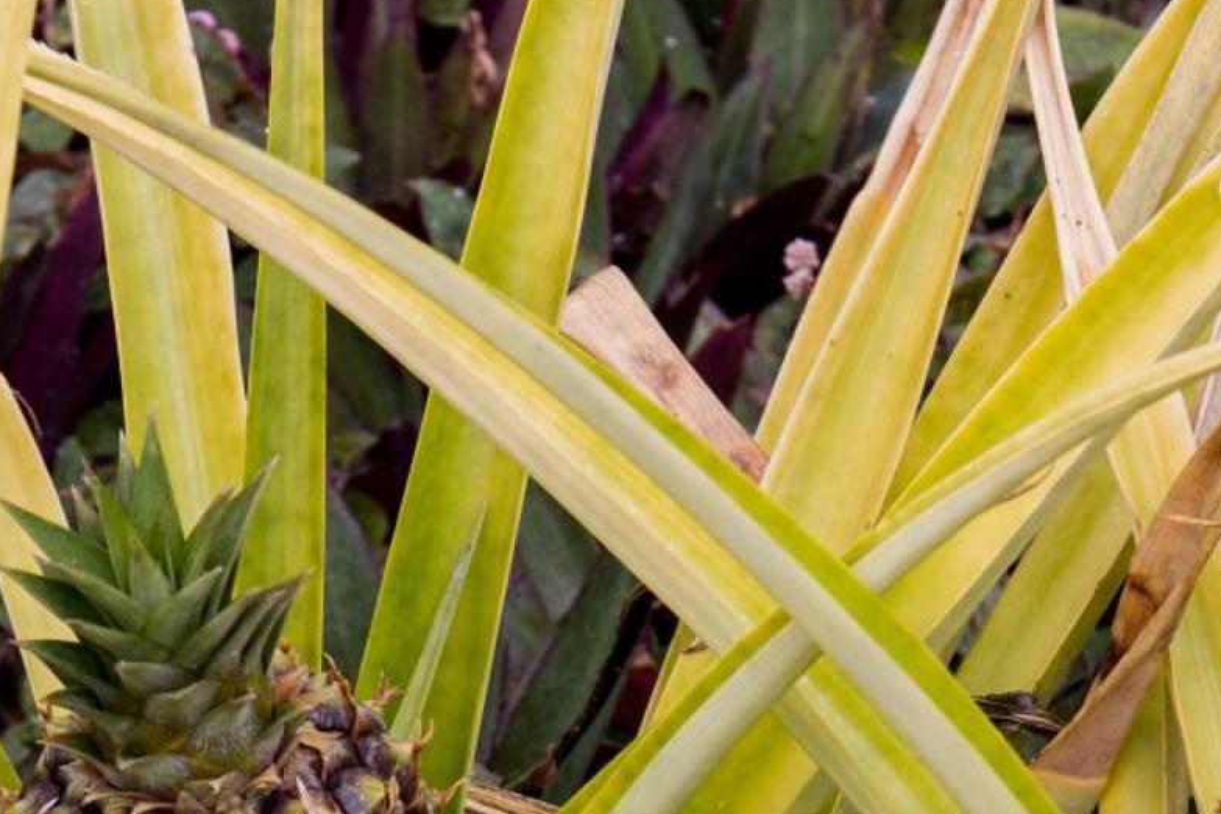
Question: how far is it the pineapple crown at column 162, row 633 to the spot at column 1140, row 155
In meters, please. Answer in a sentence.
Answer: I'd say 0.39 metres.

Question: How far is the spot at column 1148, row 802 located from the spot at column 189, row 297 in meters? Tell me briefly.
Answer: Approximately 0.31 metres.

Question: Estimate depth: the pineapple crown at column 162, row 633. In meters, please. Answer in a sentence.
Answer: That's 1.08 metres.

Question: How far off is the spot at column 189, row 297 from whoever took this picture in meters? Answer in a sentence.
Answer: That's 1.22 metres.

